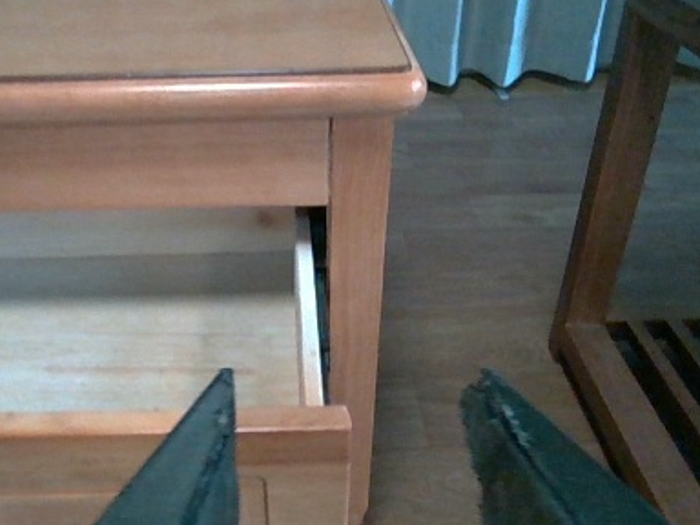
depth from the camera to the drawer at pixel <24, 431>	0.306 meters
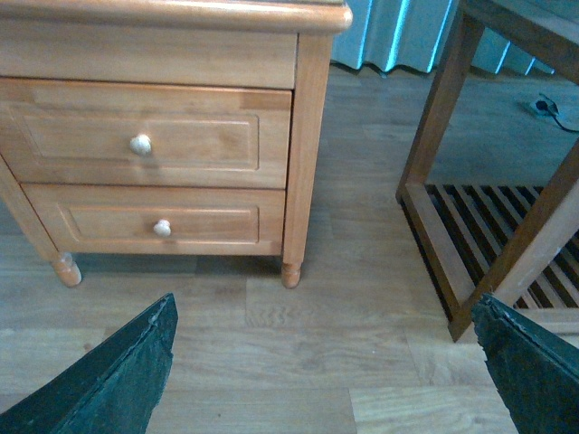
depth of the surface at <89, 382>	0.064 meters
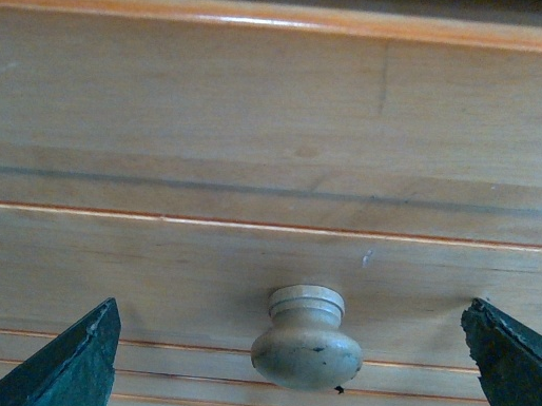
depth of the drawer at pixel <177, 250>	0.086 meters
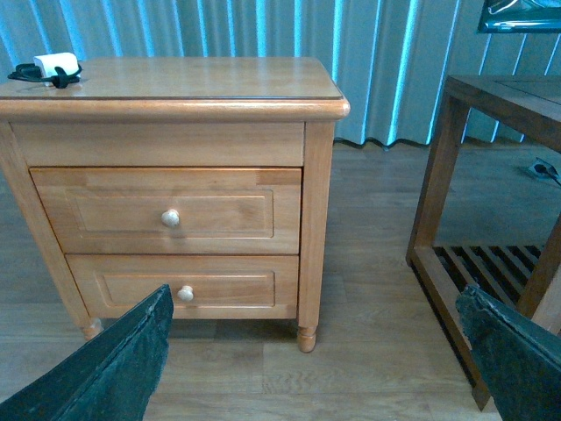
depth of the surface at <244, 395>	0.610 meters
